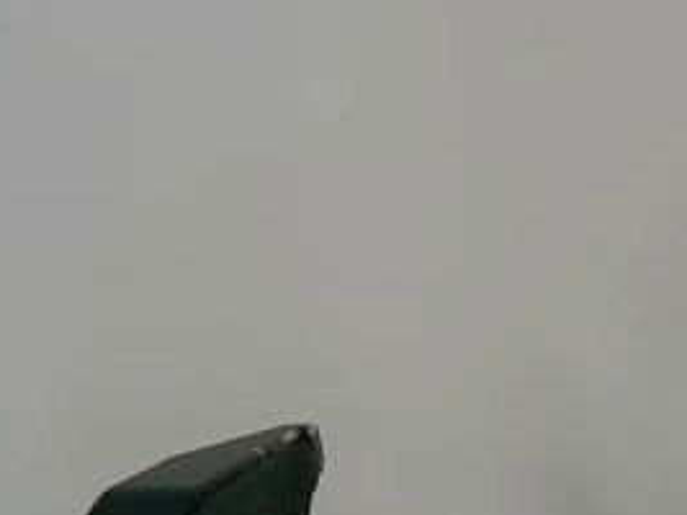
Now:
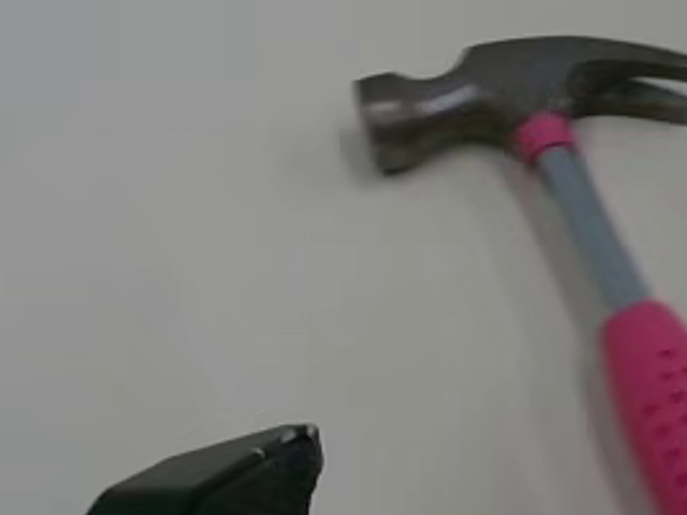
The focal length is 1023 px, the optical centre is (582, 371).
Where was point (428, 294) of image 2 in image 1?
out of view
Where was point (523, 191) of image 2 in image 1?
out of view
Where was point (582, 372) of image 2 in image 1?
out of view
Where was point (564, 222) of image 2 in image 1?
out of view
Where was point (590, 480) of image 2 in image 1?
out of view
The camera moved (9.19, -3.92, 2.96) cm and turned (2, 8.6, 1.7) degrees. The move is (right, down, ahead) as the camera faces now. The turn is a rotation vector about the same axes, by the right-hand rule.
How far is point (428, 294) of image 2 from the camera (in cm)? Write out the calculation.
In image 1: out of view, so can't triangulate
Depth ≈ 19.9 cm
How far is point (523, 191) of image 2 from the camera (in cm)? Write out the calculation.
In image 1: out of view, so can't triangulate
Depth ≈ 21.5 cm
